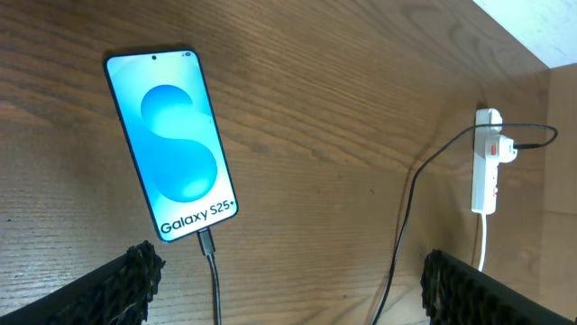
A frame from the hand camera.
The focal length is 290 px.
| point (361, 311) z distance from camera | 40 cm. |
| nearer to lens (point (279, 246) / point (459, 254)) | Point (279, 246). |
| point (333, 74) or point (463, 236) farther away | Point (463, 236). |
| point (336, 178) camera distance | 37 cm. |
| sensor-to-point (161, 242) distance | 25 cm. |
| d(point (336, 178), point (279, 246)) | 11 cm. |
